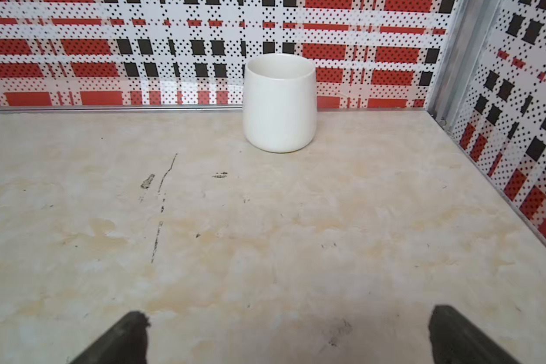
Question: To center the gripper's aim on the white mug, which vertical direction in the camera picture?
Answer: up

Question: From the tips of the fingers, how far forward along the approach axis is the white mug? [inches] Just the number.
Answer: 9.9

